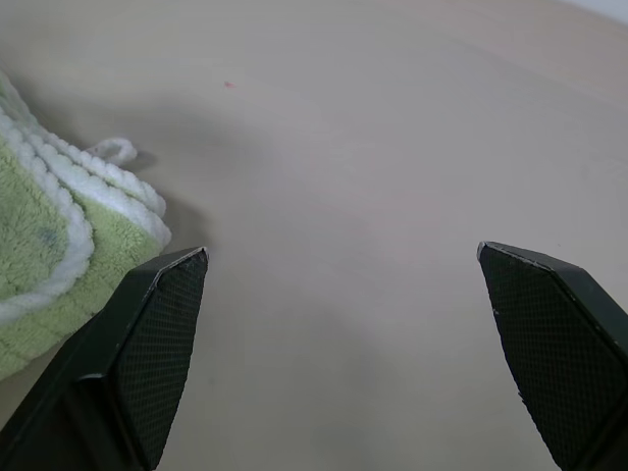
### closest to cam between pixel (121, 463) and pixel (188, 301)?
pixel (121, 463)

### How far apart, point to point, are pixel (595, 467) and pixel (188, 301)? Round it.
8 cm

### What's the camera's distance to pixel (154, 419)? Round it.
7 cm

